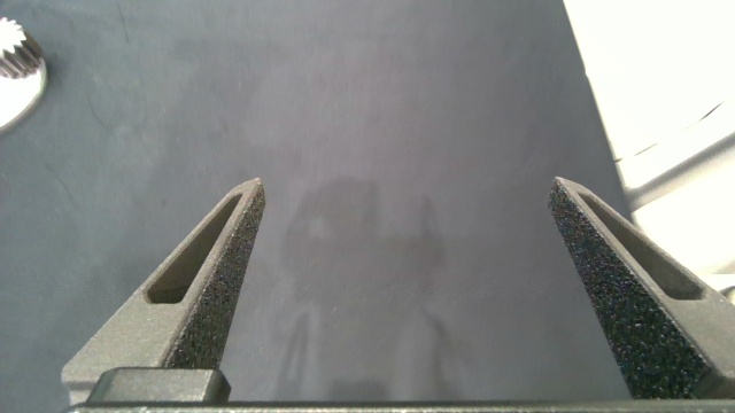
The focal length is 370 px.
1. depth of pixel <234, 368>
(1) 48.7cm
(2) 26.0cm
(2)
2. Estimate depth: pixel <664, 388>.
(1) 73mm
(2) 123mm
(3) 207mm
(1)
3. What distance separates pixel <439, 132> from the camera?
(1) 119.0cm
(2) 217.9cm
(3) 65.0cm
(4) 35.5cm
(4)
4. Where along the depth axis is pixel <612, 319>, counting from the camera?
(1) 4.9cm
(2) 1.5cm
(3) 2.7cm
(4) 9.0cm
(4)
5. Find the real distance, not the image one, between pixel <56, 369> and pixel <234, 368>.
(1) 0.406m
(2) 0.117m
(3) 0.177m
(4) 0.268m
(2)
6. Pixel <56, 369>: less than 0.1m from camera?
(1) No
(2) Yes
(1)
